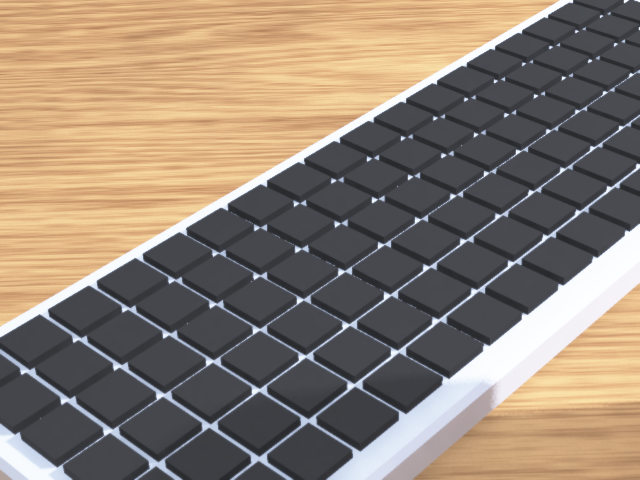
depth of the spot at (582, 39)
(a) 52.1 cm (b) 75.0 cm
a
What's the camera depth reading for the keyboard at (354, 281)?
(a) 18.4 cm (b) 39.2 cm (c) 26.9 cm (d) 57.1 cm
b
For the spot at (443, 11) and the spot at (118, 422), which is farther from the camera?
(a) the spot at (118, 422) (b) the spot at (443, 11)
b
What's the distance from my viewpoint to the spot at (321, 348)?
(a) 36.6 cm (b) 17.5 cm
a
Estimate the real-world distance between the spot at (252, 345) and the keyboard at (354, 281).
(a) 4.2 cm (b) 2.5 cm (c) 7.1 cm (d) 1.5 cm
a
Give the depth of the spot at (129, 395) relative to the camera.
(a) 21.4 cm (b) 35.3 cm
b
